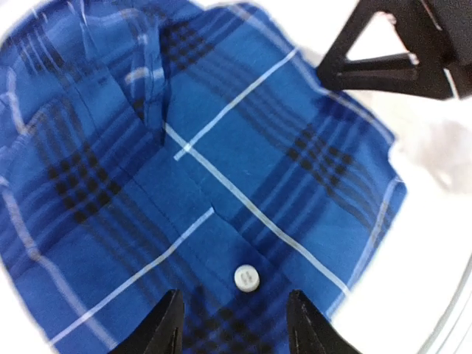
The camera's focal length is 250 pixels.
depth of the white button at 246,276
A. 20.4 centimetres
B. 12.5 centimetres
B
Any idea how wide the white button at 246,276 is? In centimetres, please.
1.3 centimetres
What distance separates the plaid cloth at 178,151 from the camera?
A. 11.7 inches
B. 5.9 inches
B
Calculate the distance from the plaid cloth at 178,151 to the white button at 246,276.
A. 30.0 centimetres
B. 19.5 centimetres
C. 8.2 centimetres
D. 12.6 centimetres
C
